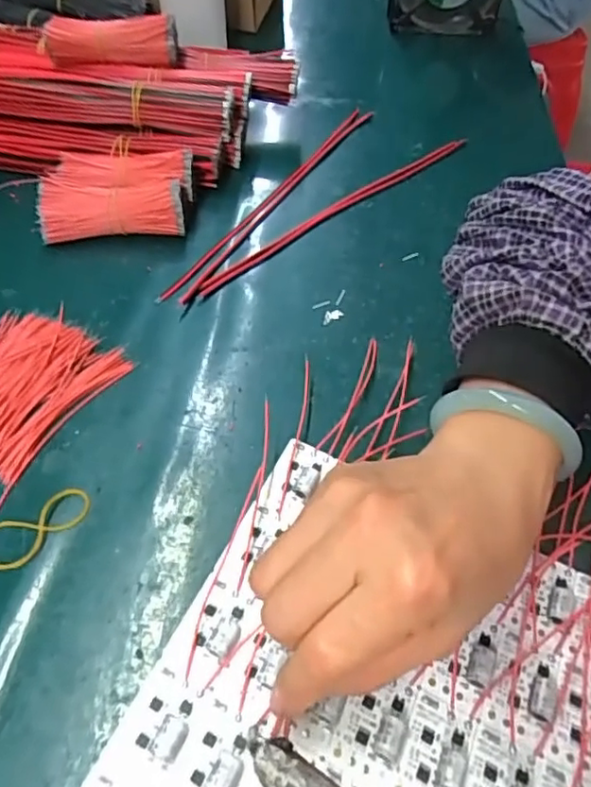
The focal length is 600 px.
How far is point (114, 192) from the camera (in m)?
0.421
